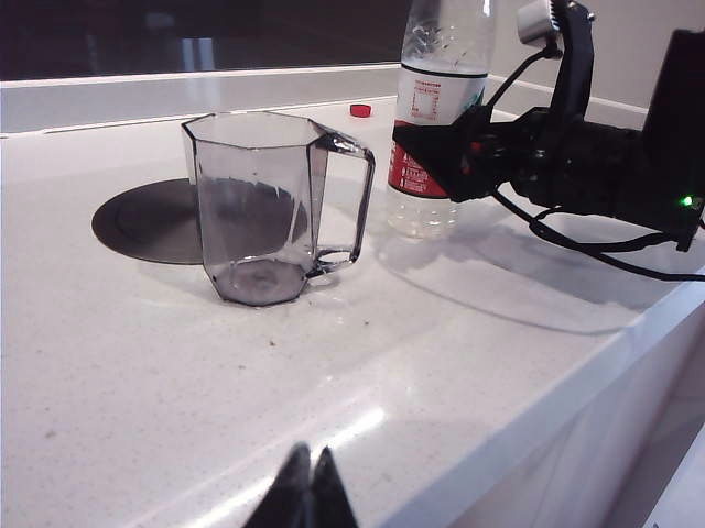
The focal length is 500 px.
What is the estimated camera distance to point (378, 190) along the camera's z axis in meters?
0.496

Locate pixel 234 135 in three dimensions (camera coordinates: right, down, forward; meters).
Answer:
(-0.077, -0.078, 0.300)

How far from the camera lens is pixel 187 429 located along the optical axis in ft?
0.732

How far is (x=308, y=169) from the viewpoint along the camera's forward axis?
273 millimetres

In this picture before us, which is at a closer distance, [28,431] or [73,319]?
[28,431]

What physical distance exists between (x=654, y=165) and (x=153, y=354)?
30.2 centimetres

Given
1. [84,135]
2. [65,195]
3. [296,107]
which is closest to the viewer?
[65,195]

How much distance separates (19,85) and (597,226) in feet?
2.095

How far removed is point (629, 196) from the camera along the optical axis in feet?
1.018

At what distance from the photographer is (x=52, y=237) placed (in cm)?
36.3

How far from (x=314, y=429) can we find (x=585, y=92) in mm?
266

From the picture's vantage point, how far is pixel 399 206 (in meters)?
0.413

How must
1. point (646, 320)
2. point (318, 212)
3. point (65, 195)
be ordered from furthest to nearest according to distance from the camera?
point (65, 195) → point (646, 320) → point (318, 212)

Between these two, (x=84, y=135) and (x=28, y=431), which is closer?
(x=28, y=431)

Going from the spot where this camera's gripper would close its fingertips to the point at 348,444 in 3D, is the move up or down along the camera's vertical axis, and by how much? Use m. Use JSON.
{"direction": "down", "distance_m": 0.042}

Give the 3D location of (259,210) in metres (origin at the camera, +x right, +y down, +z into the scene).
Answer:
(-0.056, -0.030, 0.275)

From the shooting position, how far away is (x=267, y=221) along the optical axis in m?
0.280

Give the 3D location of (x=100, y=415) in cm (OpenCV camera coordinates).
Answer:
(-11.7, 6.8, 22.6)

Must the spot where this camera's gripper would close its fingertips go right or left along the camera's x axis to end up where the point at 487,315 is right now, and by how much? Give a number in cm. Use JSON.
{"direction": "right", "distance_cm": 9.0}

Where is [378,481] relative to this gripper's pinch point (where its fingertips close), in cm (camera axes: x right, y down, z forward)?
(1.6, 5.2, 11.3)

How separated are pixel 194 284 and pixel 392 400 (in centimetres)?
15.6

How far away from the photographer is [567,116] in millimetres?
322

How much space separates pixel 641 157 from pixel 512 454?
19.0 cm

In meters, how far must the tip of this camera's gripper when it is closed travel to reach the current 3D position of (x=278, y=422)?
0.143

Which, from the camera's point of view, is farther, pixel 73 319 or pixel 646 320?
pixel 646 320

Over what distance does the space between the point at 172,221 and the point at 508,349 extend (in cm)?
27.3

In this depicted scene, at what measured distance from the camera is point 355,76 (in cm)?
84.6
